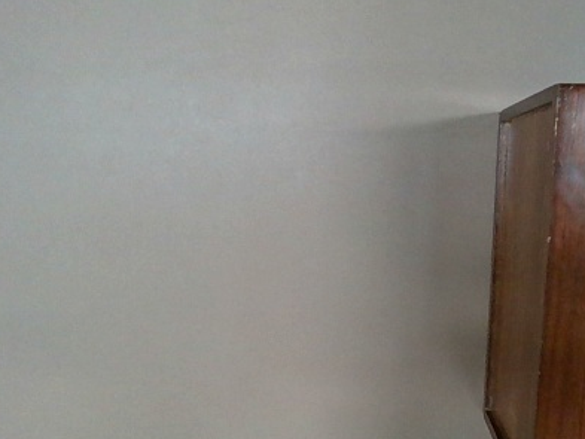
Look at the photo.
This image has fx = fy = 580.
The depth of the surface at (x=134, y=51) is 664 millimeters.
The camera depth at the surface at (x=58, y=296) is 702 millimeters.
Ranking the surface at (x=101, y=347) and the surface at (x=569, y=411) by depth, the farther comes out as the surface at (x=101, y=347).
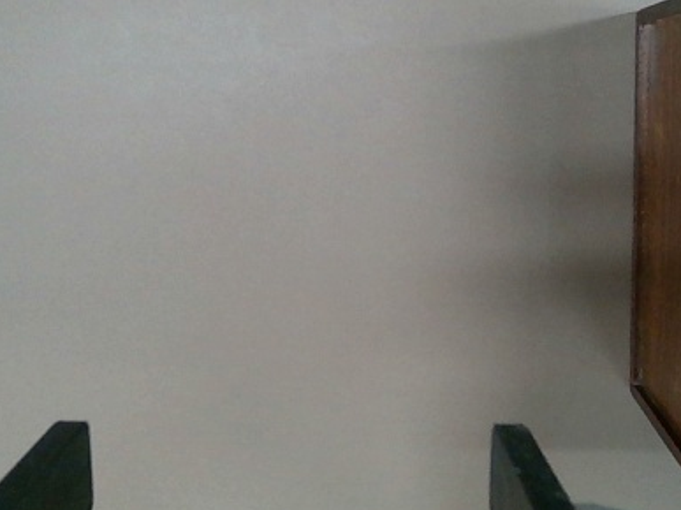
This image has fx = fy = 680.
The depth of the surface at (x=25, y=138) is 662 millimeters.
The camera depth at the surface at (x=373, y=7) is 593 millimeters.
Ranking the surface at (x=270, y=419) and the surface at (x=539, y=489) by depth, the farther comes out as the surface at (x=270, y=419).
